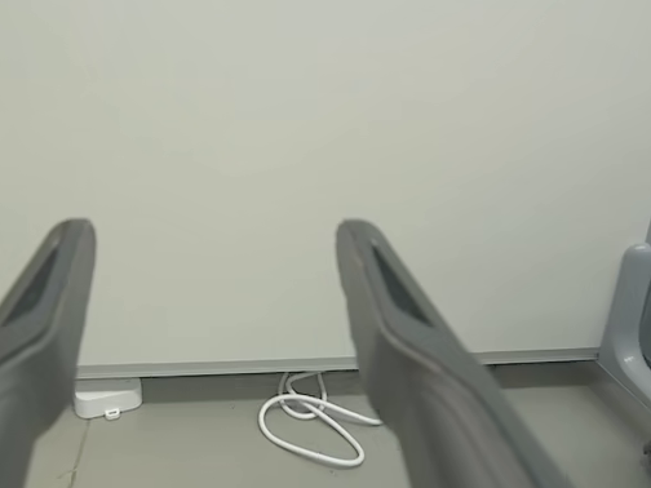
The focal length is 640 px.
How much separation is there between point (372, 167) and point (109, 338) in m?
0.407

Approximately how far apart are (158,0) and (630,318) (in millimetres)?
761

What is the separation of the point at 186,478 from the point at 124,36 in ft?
1.743

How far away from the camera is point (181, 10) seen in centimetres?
65.1

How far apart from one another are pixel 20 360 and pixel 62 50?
66.3 cm

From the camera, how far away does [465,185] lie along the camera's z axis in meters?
0.811

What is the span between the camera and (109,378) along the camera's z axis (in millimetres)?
876

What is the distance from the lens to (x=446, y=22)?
2.346ft

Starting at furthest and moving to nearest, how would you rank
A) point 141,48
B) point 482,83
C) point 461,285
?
point 461,285, point 482,83, point 141,48

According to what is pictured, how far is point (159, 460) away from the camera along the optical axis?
0.802 metres

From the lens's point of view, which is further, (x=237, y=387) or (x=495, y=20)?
(x=237, y=387)

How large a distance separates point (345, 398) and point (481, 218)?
32.0cm

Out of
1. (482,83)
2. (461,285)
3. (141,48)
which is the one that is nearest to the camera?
(141,48)

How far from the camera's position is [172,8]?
2.127 ft

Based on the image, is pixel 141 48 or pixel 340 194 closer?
pixel 141 48

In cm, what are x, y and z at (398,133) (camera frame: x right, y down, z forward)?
(8.7, -13.3, 76.3)

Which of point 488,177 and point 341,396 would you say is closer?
point 488,177

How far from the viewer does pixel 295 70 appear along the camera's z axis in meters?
0.704

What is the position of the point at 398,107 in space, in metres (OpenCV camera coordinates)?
(0.085, -0.161, 0.748)

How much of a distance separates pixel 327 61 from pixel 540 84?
257mm

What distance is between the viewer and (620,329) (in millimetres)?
954

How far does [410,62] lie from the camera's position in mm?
727

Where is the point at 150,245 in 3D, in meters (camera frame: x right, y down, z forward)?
(-0.215, 0.002, 0.767)
